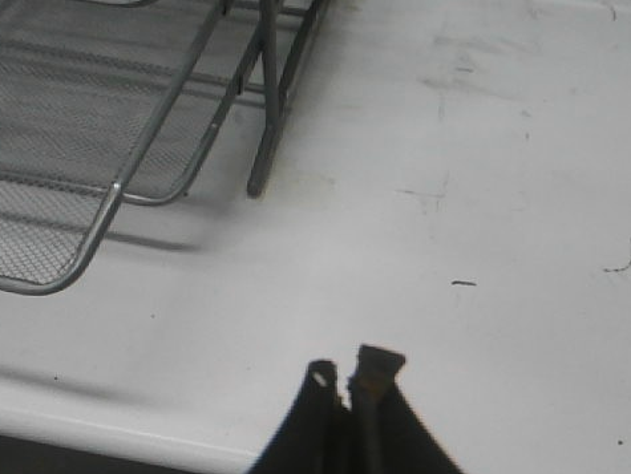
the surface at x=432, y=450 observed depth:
0.082 meters
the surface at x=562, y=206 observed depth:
0.448 meters
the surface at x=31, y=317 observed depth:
0.398 meters
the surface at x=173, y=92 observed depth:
0.343 meters
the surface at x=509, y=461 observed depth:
0.343 meters
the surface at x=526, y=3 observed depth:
0.590 meters
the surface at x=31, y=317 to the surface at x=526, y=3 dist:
0.484 meters
